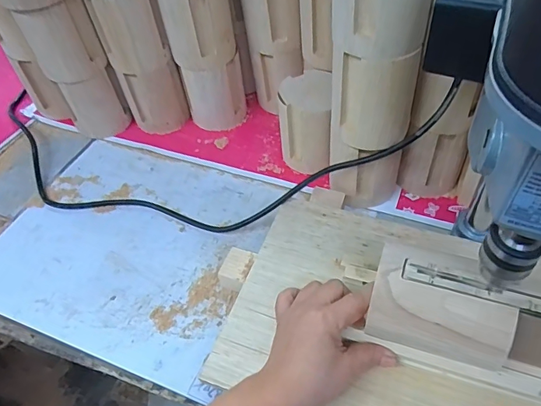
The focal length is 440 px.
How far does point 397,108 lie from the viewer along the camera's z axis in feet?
1.317

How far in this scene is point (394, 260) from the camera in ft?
1.088

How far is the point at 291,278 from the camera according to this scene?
0.436 meters

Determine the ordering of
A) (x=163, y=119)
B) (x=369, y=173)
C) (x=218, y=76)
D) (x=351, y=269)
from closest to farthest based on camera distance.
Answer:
(x=351, y=269), (x=369, y=173), (x=218, y=76), (x=163, y=119)

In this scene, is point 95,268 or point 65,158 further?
point 65,158

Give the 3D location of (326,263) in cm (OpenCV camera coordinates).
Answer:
(5.6, 6.1, 44.2)

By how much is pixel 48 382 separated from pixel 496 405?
1088 mm

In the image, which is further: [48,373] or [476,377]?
[48,373]

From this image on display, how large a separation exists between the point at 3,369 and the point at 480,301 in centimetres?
118.7

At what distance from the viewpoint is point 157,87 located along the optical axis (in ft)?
1.920

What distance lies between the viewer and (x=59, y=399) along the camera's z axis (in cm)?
109.7

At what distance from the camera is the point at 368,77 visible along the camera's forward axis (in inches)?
14.76

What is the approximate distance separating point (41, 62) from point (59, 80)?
2.7cm

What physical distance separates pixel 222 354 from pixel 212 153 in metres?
0.289

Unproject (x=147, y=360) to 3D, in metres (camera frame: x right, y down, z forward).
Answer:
(-0.116, 0.148, 0.425)

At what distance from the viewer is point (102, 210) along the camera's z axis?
55.1 centimetres

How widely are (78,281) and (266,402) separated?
276 mm

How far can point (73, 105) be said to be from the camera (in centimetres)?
60.1

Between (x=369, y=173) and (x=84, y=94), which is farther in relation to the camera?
(x=84, y=94)

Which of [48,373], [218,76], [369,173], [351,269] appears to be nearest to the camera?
[351,269]

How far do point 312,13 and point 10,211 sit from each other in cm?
43.4

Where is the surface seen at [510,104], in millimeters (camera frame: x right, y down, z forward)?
(95, -39, 169)

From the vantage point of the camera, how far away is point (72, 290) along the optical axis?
478 millimetres
